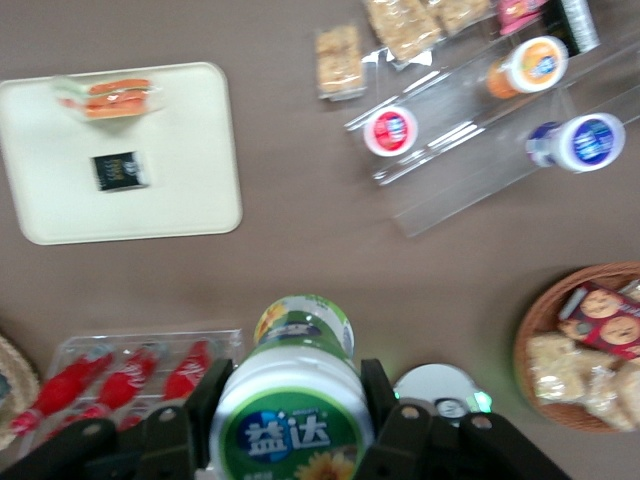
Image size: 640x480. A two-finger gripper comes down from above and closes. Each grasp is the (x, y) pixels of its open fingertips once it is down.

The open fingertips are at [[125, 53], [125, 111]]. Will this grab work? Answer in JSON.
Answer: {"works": false, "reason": "slips"}

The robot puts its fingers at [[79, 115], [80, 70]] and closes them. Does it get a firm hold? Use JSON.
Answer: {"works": true}

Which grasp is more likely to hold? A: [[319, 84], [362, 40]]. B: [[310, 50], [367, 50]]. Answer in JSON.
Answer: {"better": "B", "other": "finger_hits_object"}

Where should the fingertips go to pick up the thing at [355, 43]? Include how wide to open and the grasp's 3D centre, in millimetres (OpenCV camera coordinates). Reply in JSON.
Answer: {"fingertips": [[311, 64], [368, 59]], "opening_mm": 82, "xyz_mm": [23, -260, 558]}

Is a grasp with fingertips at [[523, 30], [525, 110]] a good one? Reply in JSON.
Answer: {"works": true}

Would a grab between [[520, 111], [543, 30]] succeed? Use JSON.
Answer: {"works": true}

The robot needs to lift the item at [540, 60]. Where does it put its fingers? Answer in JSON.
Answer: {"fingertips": [[514, 38], [536, 101]]}

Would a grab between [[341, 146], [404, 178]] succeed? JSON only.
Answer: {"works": false, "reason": "slips"}

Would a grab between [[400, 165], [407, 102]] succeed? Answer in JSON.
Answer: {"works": true}

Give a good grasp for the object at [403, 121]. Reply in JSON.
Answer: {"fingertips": [[374, 105], [401, 161]]}

